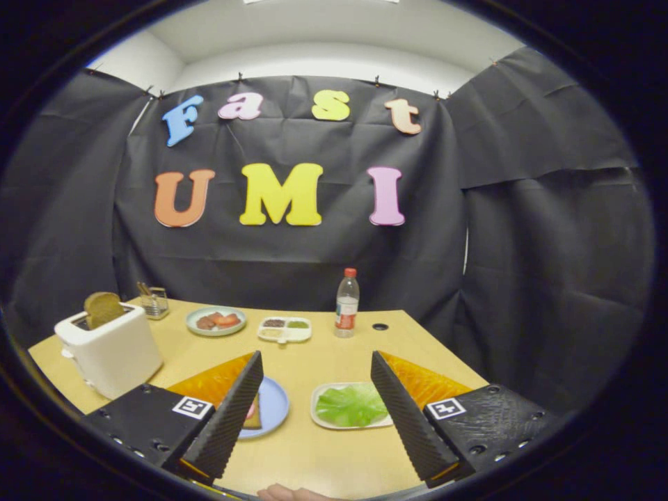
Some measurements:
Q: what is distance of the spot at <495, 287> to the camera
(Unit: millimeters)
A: The camera is 767 mm from the spot at <495, 287>.
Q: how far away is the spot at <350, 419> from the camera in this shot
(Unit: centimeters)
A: It's 25.0 cm away.
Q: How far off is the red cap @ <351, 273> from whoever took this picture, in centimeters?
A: That's 61.5 cm.
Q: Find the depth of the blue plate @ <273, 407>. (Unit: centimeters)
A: It's about 27.3 cm away.
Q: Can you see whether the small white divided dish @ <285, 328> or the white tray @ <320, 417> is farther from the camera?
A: The small white divided dish sits farther back.
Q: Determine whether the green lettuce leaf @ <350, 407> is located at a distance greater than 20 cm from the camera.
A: yes
